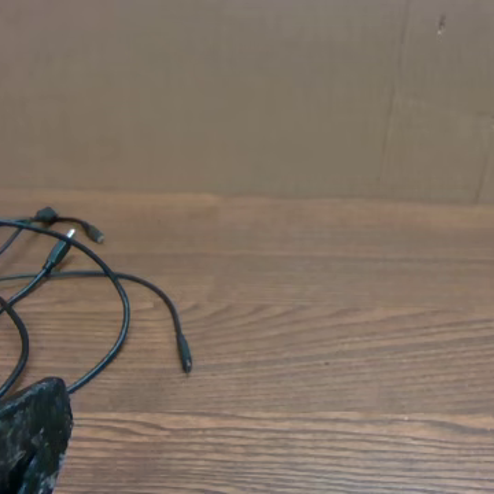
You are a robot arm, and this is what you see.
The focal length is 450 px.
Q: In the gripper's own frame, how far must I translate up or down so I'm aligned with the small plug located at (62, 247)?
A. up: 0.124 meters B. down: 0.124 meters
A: B.
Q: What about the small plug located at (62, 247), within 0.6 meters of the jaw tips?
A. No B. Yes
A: B.
